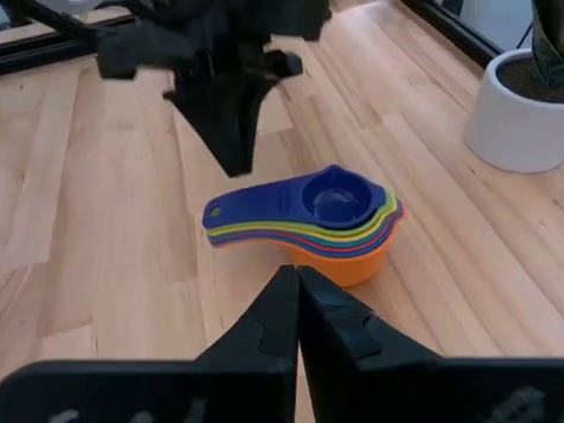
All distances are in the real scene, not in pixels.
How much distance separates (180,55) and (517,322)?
0.293 metres

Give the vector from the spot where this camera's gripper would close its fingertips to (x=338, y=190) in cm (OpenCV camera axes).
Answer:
(3.7, -3.5, 18.0)

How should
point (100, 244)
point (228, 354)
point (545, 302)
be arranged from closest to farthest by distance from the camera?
point (228, 354) → point (545, 302) → point (100, 244)

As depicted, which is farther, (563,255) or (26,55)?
(26,55)

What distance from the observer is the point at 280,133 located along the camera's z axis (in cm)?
43.8

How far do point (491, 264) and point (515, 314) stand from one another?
43 millimetres

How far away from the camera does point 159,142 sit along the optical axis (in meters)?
0.445

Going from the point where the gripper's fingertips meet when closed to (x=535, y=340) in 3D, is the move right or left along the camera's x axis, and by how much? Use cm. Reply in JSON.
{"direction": "right", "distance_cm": 17.3}

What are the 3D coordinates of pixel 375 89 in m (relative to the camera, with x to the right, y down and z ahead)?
(0.115, -0.151, 0.480)

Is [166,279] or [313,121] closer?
[166,279]

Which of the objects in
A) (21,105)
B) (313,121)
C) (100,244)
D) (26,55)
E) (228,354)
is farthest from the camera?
(26,55)

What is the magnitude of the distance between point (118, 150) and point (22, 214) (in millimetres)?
122

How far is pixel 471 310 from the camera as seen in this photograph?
291 millimetres

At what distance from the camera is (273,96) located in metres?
0.486

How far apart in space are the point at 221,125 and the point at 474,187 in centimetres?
24.7

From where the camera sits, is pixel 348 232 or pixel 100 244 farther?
pixel 100 244

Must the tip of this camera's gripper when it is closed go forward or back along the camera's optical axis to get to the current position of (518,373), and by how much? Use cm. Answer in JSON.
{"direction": "back", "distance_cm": 7.3}

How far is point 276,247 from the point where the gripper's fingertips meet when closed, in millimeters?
229

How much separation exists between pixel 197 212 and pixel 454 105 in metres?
0.316

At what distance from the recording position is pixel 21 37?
65.8 centimetres

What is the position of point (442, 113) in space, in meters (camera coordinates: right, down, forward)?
(0.181, -0.111, 0.440)

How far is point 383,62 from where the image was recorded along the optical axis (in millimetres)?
518

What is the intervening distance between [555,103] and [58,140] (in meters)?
0.528

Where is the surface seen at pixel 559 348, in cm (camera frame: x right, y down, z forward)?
(19.2, 9.5, 27.1)

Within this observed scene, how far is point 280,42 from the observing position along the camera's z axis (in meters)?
0.574

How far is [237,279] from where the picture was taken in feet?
1.051

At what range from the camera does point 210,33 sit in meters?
0.234
